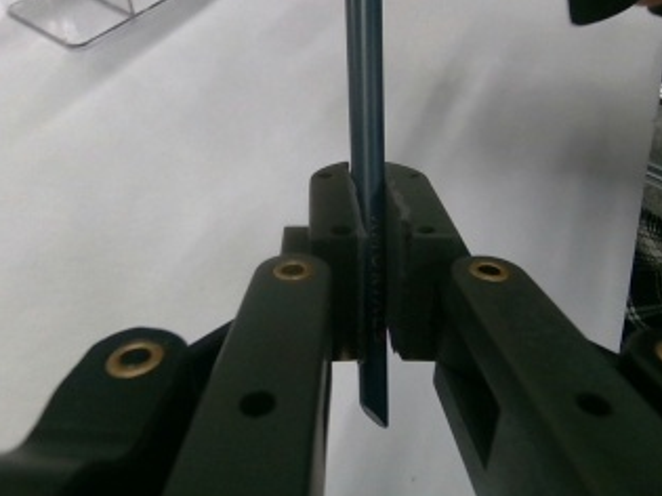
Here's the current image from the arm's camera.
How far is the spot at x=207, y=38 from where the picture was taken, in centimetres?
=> Approx. 27.0 centimetres
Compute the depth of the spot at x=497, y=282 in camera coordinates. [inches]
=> Approx. 2.9 inches
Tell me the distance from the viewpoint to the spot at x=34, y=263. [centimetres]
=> Approx. 18.2 centimetres
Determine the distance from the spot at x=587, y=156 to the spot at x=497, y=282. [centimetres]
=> Approx. 22.2 centimetres
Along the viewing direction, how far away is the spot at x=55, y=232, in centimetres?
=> Approx. 19.0 centimetres
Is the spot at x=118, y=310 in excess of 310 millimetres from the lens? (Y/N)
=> N
